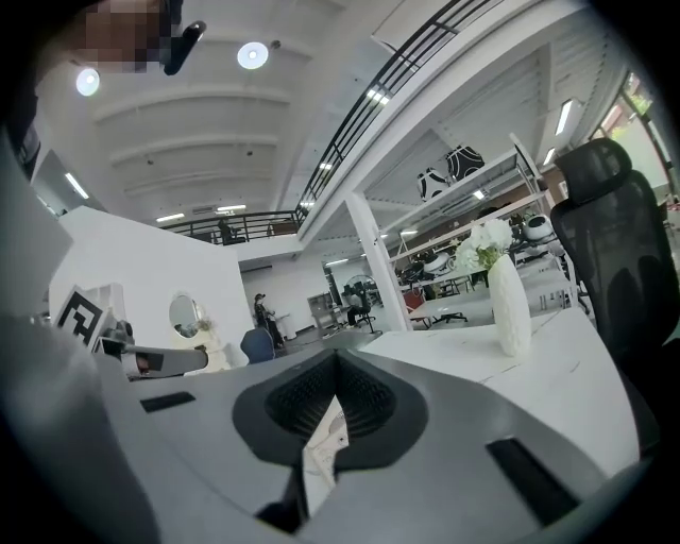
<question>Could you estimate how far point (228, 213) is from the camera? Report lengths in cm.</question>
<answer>Looks like 609.8 centimetres.</answer>
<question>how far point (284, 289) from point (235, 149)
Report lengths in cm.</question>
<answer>I'd say 499.1 centimetres.</answer>
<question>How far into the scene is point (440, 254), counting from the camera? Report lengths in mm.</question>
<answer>Estimated at 1724 millimetres.</answer>
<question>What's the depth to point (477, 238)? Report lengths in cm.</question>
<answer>Maybe 22.8 centimetres.</answer>
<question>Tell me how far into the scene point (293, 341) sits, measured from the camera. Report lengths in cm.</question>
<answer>About 424.5 centimetres from the camera.</answer>
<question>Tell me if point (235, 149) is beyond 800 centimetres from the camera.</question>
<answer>no</answer>
